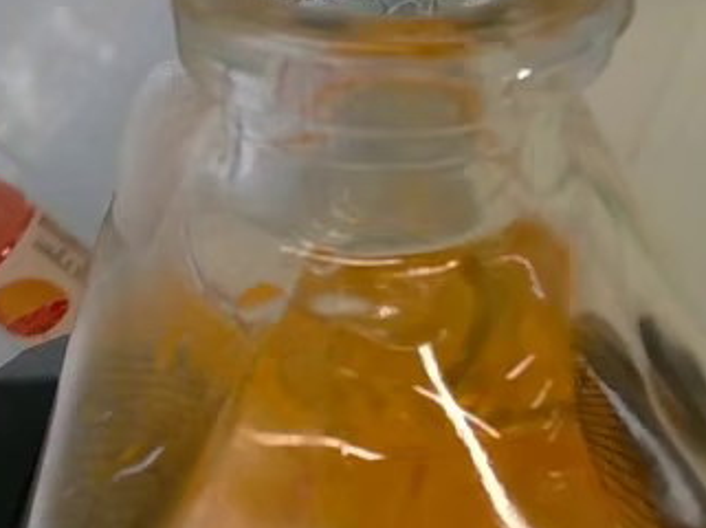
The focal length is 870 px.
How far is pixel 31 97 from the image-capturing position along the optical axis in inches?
27.79

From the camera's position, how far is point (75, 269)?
1.399ft

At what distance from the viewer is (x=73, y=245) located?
43.4 centimetres

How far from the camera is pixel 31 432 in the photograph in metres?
0.069

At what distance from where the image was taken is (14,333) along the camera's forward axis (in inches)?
16.71

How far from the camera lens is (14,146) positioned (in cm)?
69.3
